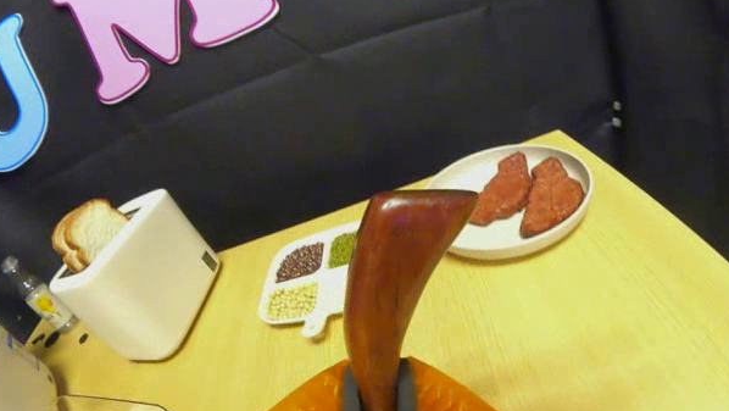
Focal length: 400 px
Input: which one closer to camera, the spot at <527, 107> or the spoon handle @ <391, 266>?
Output: The spoon handle @ <391, 266>
Input: Which sits further from the lens, the spot at <134, 250> or the spot at <388, 101>?
Output: The spot at <388, 101>
Input: distance from camera to the spot at <304, 101>? I need it in cm.
Output: 60.0 cm
Input: How much distance separates the camera from the spot at <251, 45>? I need it in cm.
Output: 54.5 cm
Input: Distance of the spot at <430, 389> from the lens? I need it in cm.
Output: 10.7 cm
Input: Tell me how far into the scene the spot at <432, 248> sits, measured from the camera. I need it in cm.
Output: 9.4 cm
Input: In three-dimensional space, how far apart are the spoon handle @ <391, 266> and the spot at <134, 250>? I need it in cm.
Output: 42.5 cm
